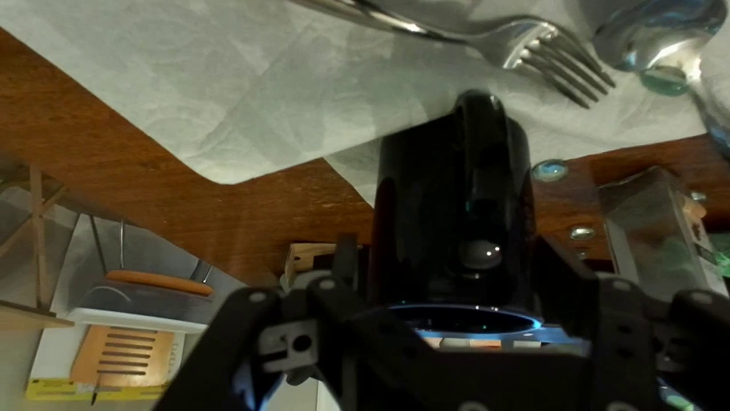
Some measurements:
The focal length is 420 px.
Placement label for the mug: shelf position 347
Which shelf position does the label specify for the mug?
Shelf position 347

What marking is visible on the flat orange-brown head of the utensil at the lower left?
It has a row of parallel dark slots.

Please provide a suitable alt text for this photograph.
A robotic gripper is positioned at a dark mug on a wooden surface, near metal cutlery resting on white paper.

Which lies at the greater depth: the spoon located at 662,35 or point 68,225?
Point 68,225 is deeper.

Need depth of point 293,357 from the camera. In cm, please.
Estimated at 11.7 centimetres.

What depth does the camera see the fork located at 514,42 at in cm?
I'd say 16.6 centimetres.

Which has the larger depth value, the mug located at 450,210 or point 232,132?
Point 232,132, I'd say.

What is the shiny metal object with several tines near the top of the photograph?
The object is a fork.

